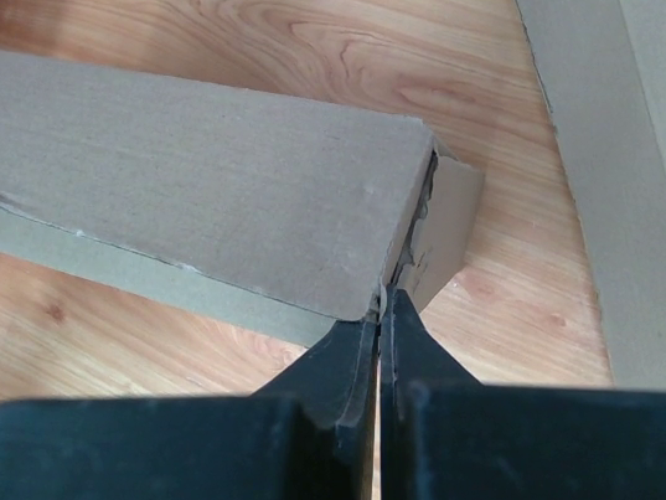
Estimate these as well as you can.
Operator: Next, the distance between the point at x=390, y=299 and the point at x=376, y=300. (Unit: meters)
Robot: approx. 0.005 m
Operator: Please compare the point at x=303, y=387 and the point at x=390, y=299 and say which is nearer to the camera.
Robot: the point at x=303, y=387
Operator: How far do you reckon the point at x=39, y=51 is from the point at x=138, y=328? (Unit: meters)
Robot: approx. 0.222 m
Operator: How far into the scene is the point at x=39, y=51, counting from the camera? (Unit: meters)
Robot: approx. 0.414 m
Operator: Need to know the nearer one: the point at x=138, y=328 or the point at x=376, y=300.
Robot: the point at x=376, y=300
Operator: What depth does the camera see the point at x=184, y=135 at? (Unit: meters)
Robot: approx. 0.163 m
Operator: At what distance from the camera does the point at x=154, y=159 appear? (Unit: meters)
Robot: approx. 0.161 m
